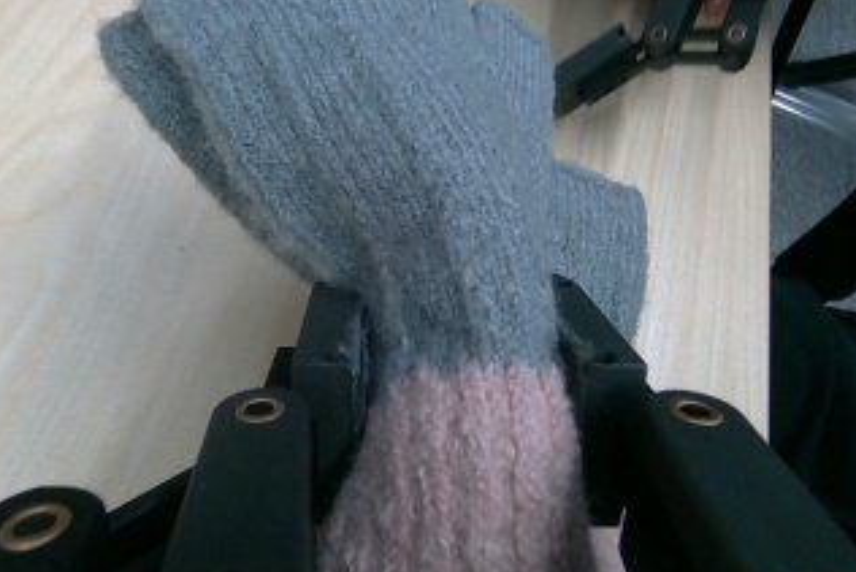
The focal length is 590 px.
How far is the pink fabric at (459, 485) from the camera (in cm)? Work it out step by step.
Real size ≈ 3.2 cm
Opposite edges: (345, 485), (581, 485)
Apparent size = 581 - 345 = 236 px
Depth = focal length · real size / apparent size = 590 · 3.2 / 236 = 8.0 cm
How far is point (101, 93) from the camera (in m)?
0.190
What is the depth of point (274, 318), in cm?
17.4
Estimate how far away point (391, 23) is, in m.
0.097
